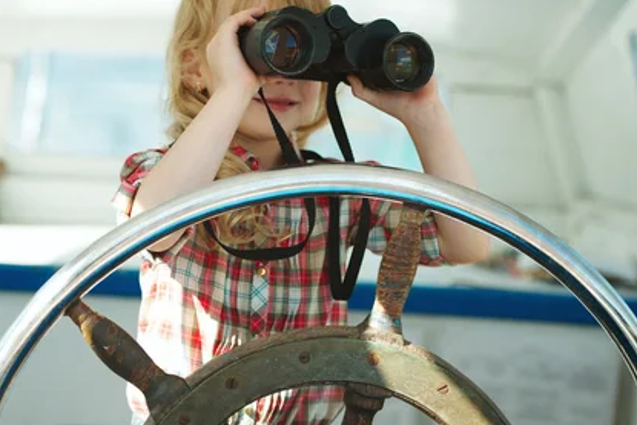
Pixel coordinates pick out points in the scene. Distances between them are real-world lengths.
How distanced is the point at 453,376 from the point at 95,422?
1.42 m

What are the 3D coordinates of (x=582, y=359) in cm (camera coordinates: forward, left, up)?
(216, -59, -33)

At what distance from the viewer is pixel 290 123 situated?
1.28m

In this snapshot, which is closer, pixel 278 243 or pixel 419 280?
pixel 278 243

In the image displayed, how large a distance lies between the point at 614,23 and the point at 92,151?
88.2 inches

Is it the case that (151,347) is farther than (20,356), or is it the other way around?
(151,347)

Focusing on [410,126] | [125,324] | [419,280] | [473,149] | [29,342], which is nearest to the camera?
[29,342]

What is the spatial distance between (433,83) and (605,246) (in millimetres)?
2821

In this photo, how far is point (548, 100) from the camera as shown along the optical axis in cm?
397

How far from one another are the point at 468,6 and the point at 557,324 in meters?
1.51

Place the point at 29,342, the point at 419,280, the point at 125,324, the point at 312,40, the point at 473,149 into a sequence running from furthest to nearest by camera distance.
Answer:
the point at 473,149
the point at 419,280
the point at 125,324
the point at 312,40
the point at 29,342

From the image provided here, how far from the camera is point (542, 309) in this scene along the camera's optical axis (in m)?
2.12

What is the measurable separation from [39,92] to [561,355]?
2683mm

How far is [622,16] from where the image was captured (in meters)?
3.08

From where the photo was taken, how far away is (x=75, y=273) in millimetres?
741

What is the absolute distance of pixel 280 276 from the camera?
1.24 m

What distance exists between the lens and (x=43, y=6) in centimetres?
359

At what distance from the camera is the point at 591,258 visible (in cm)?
346

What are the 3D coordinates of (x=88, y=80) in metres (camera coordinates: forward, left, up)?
(4.07, 0.98, 0.56)

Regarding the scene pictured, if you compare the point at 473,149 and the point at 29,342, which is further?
the point at 473,149

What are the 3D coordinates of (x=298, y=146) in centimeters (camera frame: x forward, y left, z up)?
(149, 3, 10)

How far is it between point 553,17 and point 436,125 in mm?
2323

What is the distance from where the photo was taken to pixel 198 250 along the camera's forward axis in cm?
123
